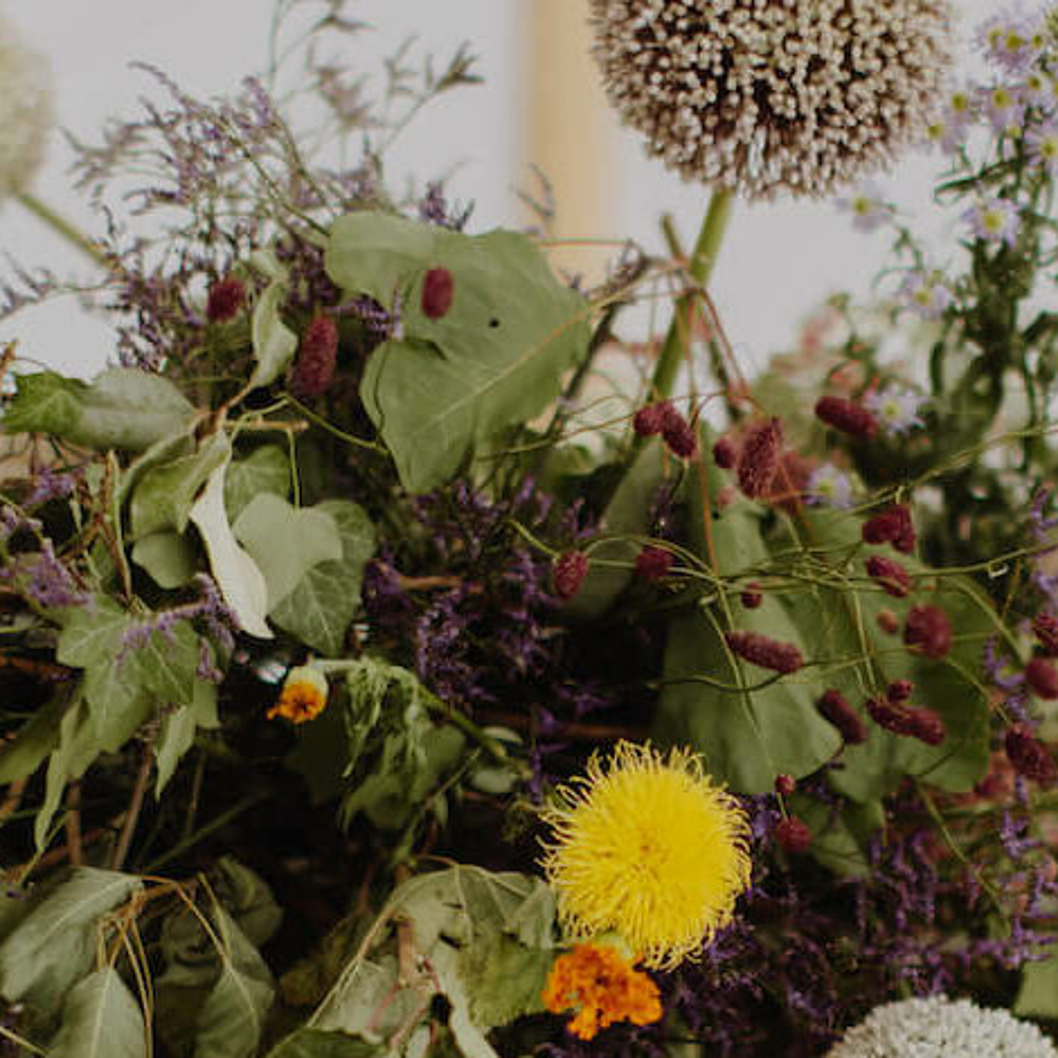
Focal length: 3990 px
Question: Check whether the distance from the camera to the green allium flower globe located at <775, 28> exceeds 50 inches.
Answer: No

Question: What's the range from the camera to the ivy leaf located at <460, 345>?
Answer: It's roughly 90.9 centimetres from the lens.

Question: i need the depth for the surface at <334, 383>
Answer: Around 93.2 centimetres.

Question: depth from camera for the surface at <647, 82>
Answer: I'd say 93.7 centimetres.

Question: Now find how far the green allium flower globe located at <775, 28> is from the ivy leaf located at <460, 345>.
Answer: I get 10.8 centimetres.

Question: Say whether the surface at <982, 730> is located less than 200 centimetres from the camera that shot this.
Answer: Yes

